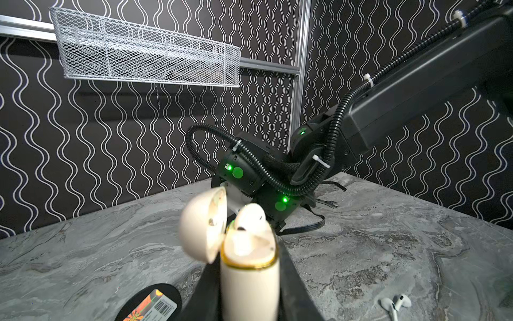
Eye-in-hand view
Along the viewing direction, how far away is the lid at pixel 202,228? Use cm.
7.0
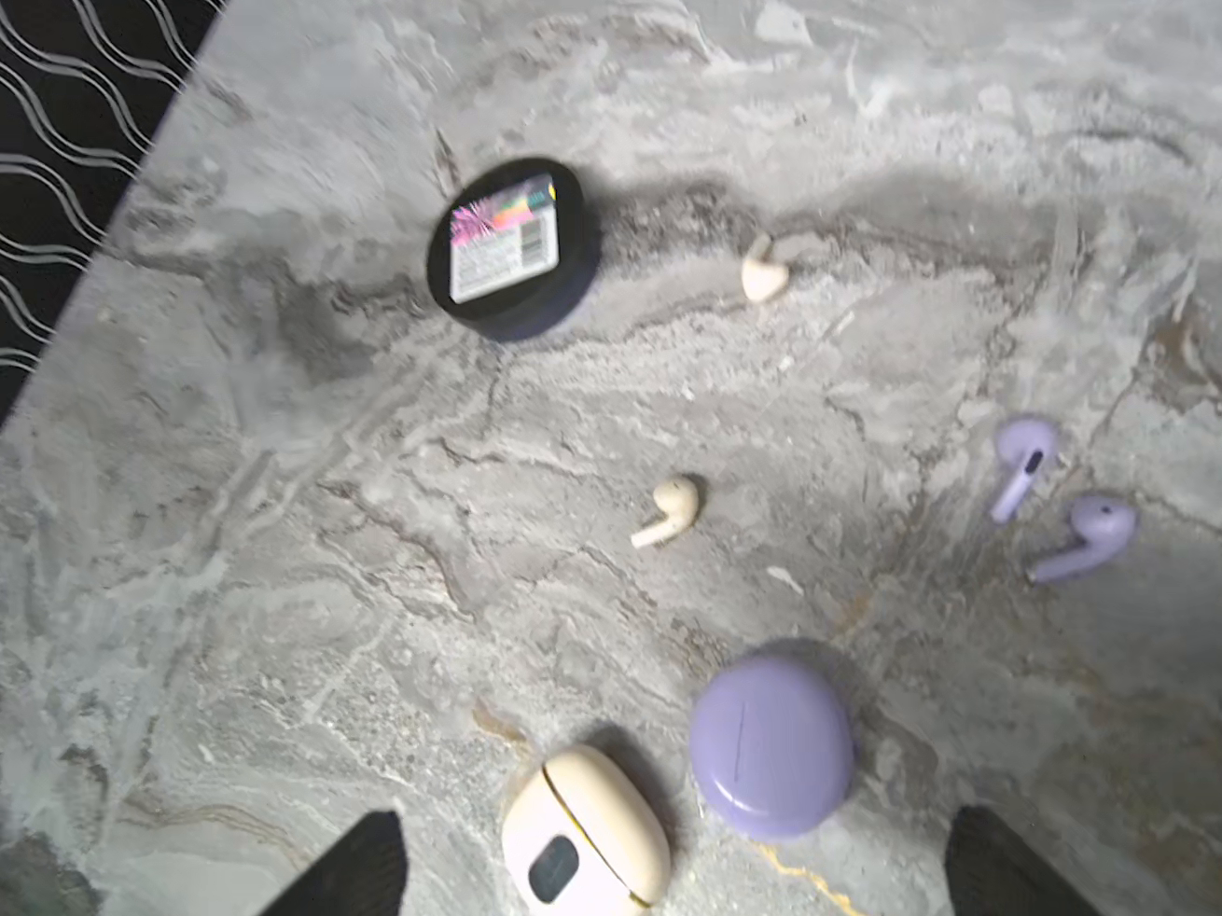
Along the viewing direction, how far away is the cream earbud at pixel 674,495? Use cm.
23.0
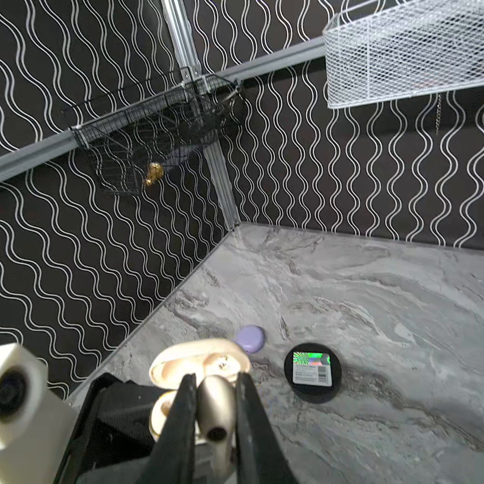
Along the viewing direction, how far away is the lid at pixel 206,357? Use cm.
13.8
